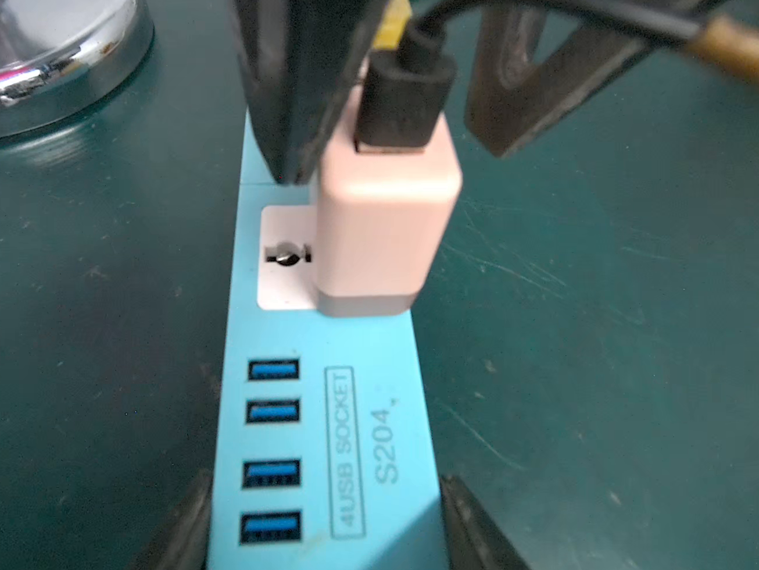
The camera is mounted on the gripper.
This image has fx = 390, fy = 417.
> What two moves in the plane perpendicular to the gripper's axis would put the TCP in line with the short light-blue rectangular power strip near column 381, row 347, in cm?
1.2 centimetres right; 3.2 centimetres up
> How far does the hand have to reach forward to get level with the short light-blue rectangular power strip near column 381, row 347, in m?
0.015 metres
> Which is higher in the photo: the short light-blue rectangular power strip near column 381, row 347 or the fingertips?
the short light-blue rectangular power strip near column 381, row 347
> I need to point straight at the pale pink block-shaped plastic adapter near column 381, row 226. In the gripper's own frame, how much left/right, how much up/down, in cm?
1.0 centimetres right; 6.3 centimetres up
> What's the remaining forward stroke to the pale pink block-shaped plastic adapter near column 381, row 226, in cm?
0.9 centimetres
